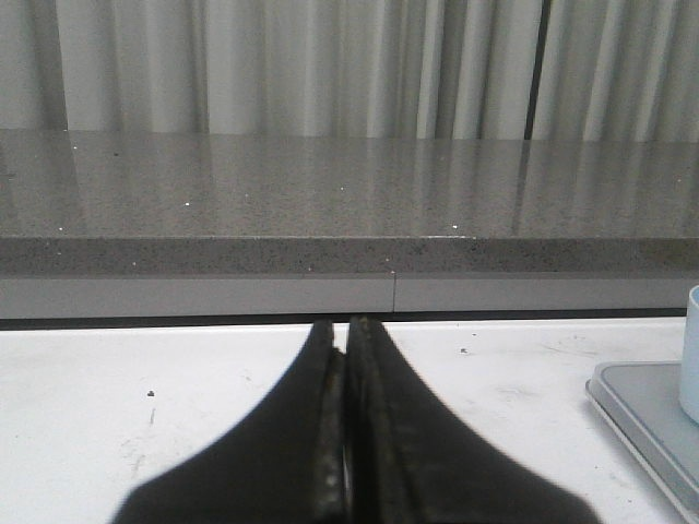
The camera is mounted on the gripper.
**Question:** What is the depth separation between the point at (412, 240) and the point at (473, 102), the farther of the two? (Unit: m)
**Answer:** 0.608 m

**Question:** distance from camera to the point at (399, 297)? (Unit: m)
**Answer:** 0.560 m

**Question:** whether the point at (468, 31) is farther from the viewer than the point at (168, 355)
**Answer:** yep

